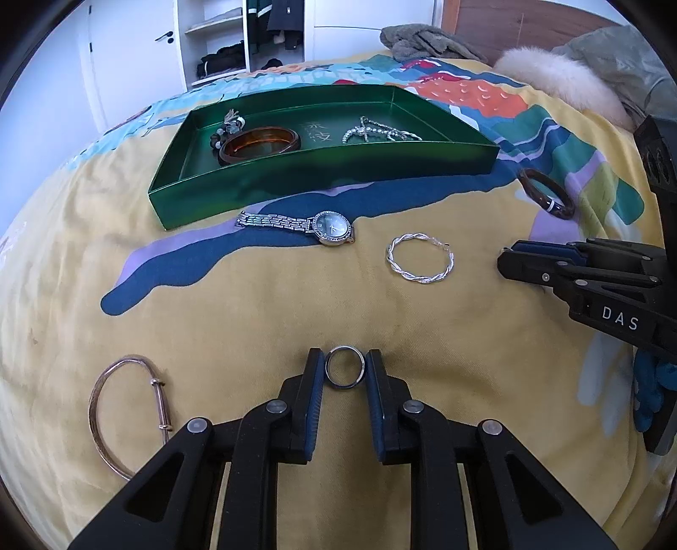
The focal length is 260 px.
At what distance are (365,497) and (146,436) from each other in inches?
4.14

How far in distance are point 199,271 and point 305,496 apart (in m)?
0.125

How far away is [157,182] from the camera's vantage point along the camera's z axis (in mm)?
140

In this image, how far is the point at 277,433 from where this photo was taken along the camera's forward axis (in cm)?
6.7

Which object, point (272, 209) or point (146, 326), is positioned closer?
point (146, 326)

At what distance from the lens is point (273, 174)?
0.513 ft

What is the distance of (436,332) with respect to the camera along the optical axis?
4.66 inches

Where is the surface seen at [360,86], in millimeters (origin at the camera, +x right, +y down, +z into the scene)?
(23, -292, 294)

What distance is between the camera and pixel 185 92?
542 millimetres

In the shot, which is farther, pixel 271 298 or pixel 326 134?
pixel 326 134

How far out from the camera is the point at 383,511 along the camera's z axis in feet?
0.240

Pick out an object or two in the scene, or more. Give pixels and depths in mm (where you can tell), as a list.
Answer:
- amber bangle [259, 144]
- silver chain [381, 129]
- green tray [322, 174]: 170 mm
- twisted silver hoop [420, 257]
- fur cushion [559, 85]
- silver watch [322, 224]: 152 mm

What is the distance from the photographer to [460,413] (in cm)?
9.6

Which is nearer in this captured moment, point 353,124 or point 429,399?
point 429,399

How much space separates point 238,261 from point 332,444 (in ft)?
0.344

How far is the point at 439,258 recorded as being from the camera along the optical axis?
0.146 metres

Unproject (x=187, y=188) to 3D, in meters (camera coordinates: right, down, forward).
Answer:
(-0.101, -0.065, 0.137)

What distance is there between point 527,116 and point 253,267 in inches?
17.06
